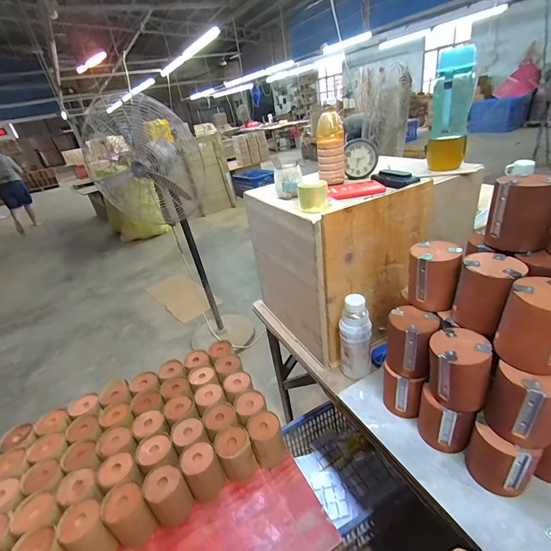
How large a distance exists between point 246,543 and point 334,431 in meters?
0.565

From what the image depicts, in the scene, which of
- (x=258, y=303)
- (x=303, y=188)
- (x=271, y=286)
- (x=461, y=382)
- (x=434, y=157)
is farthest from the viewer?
(x=258, y=303)

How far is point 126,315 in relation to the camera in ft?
7.895

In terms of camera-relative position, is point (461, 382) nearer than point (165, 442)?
Yes

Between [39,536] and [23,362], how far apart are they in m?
1.898

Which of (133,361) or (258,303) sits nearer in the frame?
(258,303)

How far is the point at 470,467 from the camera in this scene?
1.582 ft

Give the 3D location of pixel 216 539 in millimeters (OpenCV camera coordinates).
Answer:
(-130, 577, 669)

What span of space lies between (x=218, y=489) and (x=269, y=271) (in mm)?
549

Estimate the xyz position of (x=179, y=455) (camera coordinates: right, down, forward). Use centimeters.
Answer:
(-23.1, 43.4, 73.8)

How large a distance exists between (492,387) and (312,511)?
1.648ft

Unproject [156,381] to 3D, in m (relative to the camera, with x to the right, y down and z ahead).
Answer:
(-0.374, 0.334, 0.967)

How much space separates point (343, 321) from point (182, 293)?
6.826ft

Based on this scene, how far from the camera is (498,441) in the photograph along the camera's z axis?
42.4 centimetres

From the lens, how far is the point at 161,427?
0.819 metres

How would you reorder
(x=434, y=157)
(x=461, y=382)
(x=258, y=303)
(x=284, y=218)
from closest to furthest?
(x=461, y=382), (x=284, y=218), (x=434, y=157), (x=258, y=303)

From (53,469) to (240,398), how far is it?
0.474 m

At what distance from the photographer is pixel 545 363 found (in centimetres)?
38.6

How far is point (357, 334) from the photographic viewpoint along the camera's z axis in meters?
0.616

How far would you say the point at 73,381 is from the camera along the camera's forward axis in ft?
5.982

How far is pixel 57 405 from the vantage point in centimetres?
168.1

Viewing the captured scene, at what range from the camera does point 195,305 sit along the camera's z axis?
7.631ft

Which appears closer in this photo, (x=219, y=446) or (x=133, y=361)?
(x=219, y=446)
